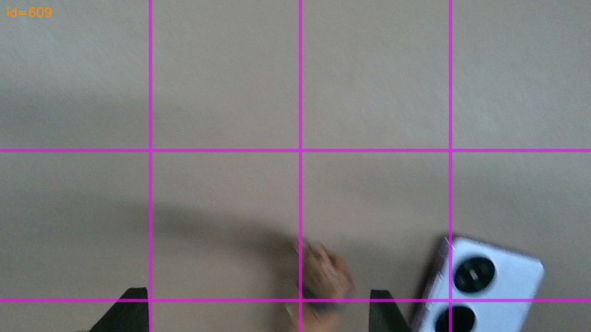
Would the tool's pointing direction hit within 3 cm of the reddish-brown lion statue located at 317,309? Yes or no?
No.

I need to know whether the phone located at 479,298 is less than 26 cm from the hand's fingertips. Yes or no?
Yes.

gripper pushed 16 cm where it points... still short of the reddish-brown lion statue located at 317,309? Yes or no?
No.

